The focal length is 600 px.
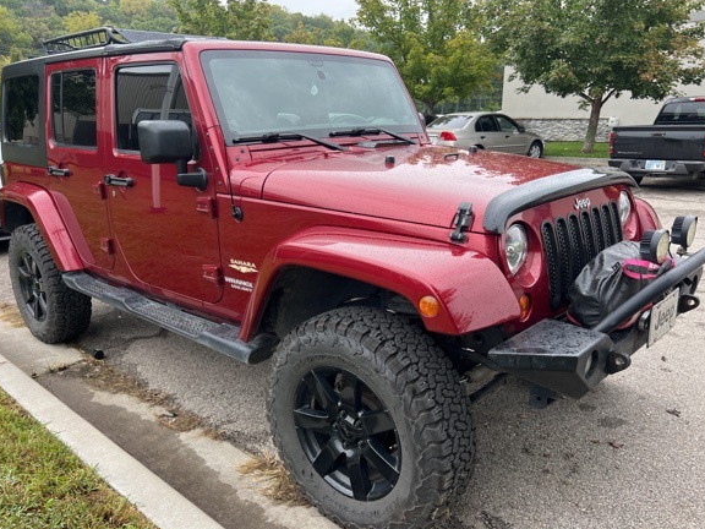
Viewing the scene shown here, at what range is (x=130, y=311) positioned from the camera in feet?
11.2

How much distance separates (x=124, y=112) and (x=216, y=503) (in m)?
2.20

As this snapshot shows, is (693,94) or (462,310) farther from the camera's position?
(693,94)

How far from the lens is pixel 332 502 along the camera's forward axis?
7.92 ft

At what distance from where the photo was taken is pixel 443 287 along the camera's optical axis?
1947mm

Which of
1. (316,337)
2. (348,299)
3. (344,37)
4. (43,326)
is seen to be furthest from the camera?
(344,37)

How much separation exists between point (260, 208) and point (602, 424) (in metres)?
2.16

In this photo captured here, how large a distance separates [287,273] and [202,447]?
115 centimetres

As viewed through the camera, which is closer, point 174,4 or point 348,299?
point 348,299

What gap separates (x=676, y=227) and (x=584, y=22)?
1493 cm

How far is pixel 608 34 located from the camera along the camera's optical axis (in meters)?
15.3

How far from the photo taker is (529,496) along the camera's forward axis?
265 centimetres

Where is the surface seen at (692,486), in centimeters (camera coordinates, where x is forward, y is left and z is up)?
(268, -152, -100)

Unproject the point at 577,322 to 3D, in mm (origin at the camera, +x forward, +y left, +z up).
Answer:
(2273, -851, -221)

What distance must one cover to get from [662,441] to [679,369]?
1000 millimetres

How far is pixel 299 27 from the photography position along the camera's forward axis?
35570mm

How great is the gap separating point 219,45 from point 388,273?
5.63ft

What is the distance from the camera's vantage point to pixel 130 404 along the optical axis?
3567 mm

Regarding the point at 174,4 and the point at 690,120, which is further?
the point at 174,4

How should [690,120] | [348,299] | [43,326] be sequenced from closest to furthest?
[348,299] → [43,326] → [690,120]

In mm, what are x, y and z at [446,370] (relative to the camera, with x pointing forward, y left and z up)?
(2158, -338, -383)

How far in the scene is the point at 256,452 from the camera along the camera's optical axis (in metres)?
3.04

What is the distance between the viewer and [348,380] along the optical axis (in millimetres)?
2324
